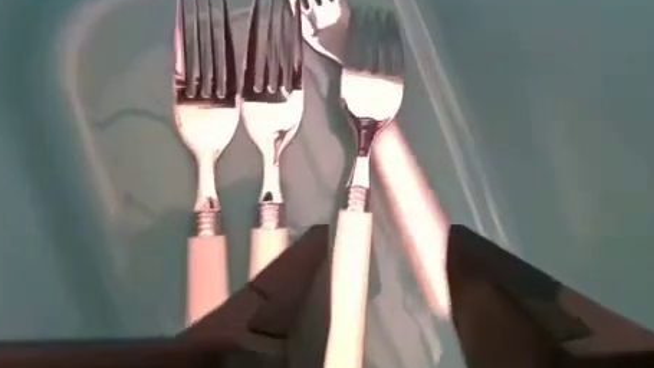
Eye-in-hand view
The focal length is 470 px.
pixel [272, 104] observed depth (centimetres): 18
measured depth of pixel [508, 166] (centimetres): 19
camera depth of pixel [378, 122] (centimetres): 18
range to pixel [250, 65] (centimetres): 18
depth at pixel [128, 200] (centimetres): 18
